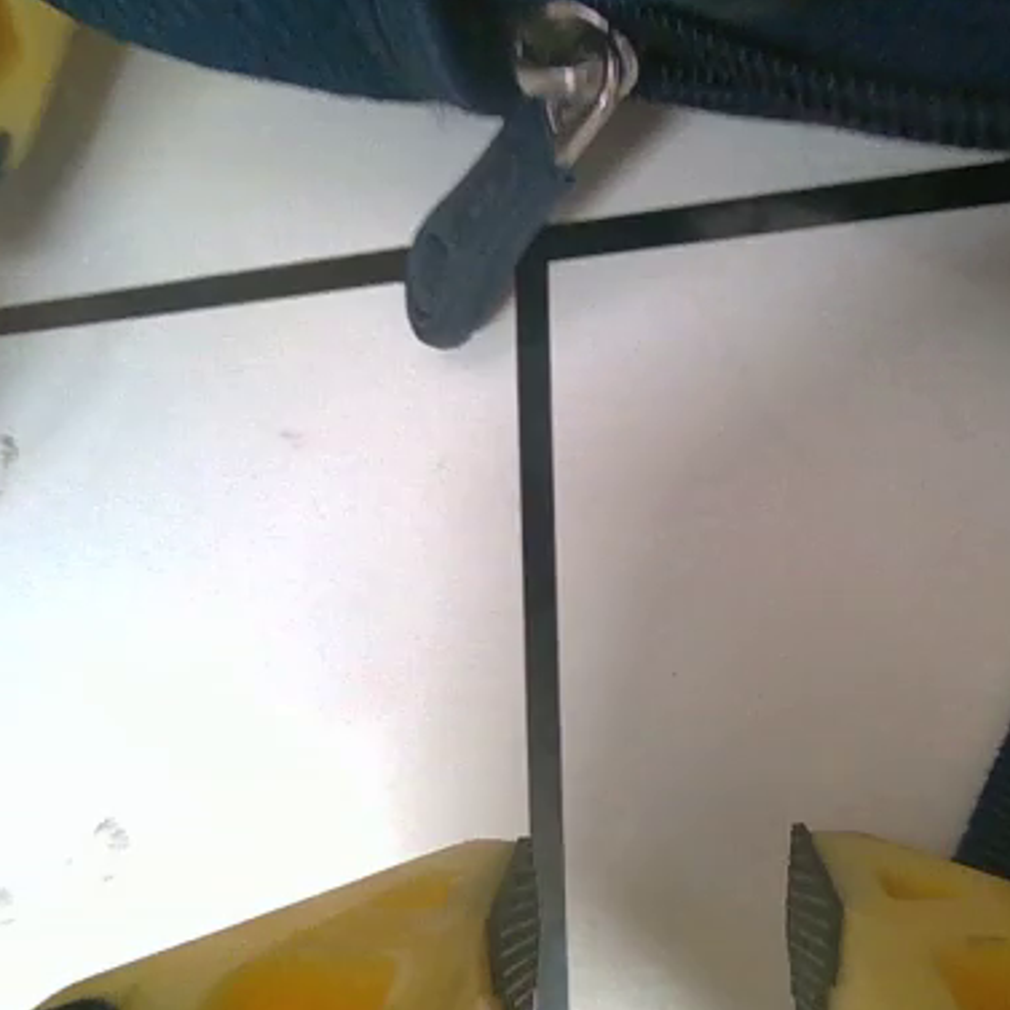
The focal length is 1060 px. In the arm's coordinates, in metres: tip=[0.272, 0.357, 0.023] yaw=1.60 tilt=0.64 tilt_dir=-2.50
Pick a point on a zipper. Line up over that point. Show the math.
Zipper: at (571, 60)
Spot straight below the gripper: (708, 858)
Gap right in the picture: about -0.004 m
Gap up in the picture: about 0.072 m
Picture right, in the arm's axes = (cos(yaw), sin(yaw)) = (cos(1.60), sin(1.60)) = (-0.029, 1.000)
Picture up, in the arm's axes = (-sin(yaw), cos(yaw)) = (-1.000, -0.029)
Move = gap right * picture right + gap up * picture up = -0.004 * (-0.029, 1.000) + 0.072 * (-1.000, -0.029) = (-0.072, -0.006) m
New position = tip + move = (0.272, 0.357) + (-0.072, -0.006) = (0.200, 0.351) m
Distance to move = sqrt((-0.072)^2 + (-0.006)^2) = 0.072 m
Already lined up (within 0.02 m)? 0.072 >= 0.02, so no
